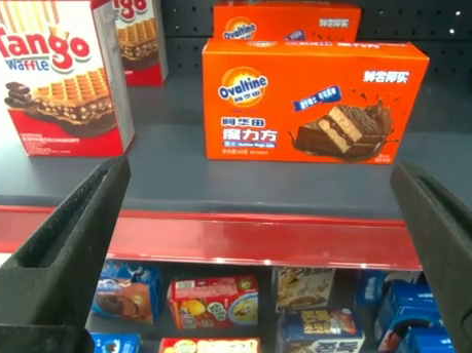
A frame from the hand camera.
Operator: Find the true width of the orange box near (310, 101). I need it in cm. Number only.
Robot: 10
